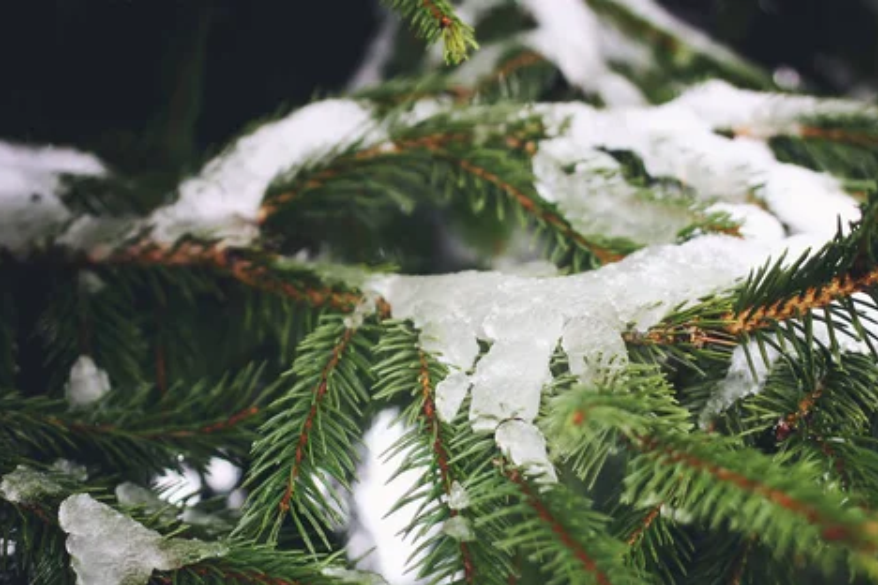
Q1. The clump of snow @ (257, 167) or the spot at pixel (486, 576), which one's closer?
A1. the spot at pixel (486, 576)

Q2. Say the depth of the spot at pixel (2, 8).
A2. 388 mm

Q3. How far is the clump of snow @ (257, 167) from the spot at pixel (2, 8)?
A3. 173 mm

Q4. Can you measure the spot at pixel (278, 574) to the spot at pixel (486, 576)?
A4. 54 mm

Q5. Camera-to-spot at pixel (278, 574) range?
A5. 216 mm

